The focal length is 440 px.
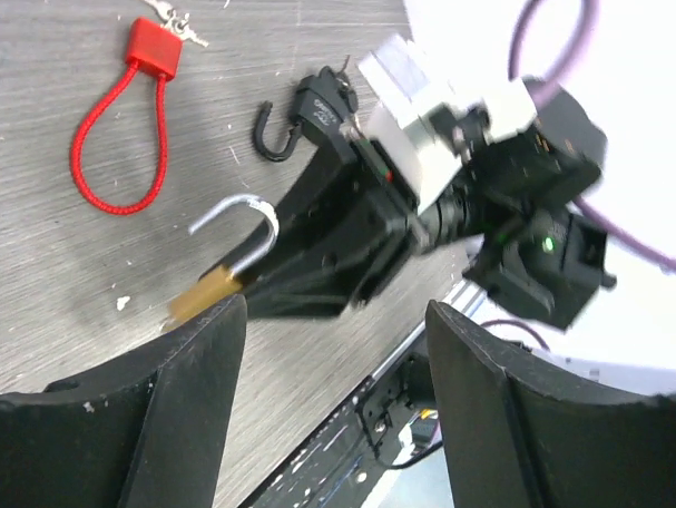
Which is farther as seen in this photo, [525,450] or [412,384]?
[412,384]

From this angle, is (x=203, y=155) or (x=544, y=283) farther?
(x=203, y=155)

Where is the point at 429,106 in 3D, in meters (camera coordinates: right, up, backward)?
(0.038, 0.061, -0.180)

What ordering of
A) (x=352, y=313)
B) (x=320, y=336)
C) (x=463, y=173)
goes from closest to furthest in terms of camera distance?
1. (x=463, y=173)
2. (x=320, y=336)
3. (x=352, y=313)

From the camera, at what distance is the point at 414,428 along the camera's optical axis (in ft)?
1.80

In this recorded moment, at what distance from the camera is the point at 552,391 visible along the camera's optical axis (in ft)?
0.23

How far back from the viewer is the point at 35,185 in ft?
0.87

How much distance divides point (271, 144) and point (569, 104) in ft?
0.83

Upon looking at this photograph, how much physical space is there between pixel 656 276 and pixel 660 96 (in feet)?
0.81

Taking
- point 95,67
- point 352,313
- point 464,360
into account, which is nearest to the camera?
point 464,360

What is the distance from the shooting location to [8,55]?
25.9 cm

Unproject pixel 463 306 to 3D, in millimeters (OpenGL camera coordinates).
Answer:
(197, -83, -680)

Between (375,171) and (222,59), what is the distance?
0.23 metres

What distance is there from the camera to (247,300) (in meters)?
0.24

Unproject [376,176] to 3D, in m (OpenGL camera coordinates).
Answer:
(0.020, 0.039, -0.224)

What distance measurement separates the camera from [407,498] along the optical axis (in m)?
0.52

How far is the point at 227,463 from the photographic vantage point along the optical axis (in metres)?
0.35

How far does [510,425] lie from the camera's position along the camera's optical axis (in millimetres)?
75

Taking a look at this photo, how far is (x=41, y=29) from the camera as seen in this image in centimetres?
27.4

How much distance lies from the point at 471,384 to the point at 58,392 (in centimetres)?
7.9

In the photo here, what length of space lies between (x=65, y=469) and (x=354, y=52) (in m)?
0.54

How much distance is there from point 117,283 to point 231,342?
0.670 feet

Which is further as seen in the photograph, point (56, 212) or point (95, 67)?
point (95, 67)
